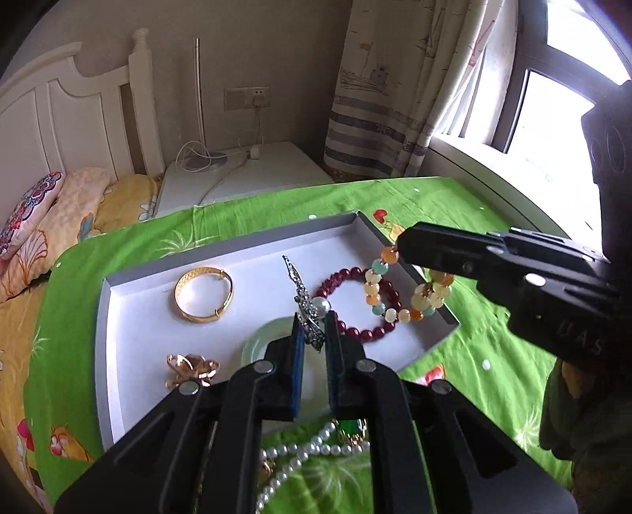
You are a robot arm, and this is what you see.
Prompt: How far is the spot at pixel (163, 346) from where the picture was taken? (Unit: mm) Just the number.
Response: 166

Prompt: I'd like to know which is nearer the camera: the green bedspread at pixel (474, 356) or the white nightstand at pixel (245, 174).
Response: green bedspread

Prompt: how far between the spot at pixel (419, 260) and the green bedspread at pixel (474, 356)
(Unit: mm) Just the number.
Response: 156

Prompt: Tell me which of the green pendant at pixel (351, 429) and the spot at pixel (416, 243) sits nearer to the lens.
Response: spot at pixel (416, 243)

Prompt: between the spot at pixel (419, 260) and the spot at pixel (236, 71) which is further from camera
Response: spot at pixel (236, 71)

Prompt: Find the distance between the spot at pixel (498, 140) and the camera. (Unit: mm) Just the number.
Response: 628

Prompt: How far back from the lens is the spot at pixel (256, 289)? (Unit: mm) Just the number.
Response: 219

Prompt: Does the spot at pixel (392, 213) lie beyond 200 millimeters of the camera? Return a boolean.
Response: True

